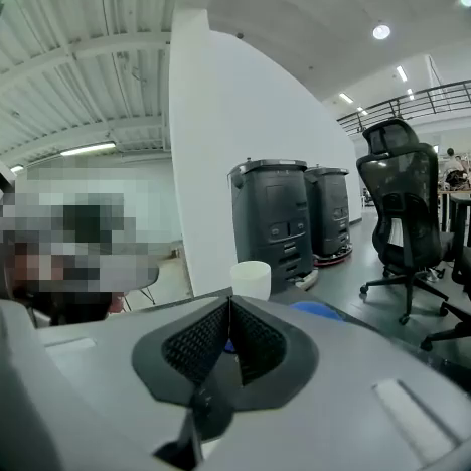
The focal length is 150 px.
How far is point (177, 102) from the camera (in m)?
0.60
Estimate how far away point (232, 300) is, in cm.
10.1
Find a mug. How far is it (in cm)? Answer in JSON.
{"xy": [252, 280], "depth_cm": 25.8}
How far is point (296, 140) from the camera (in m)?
1.79
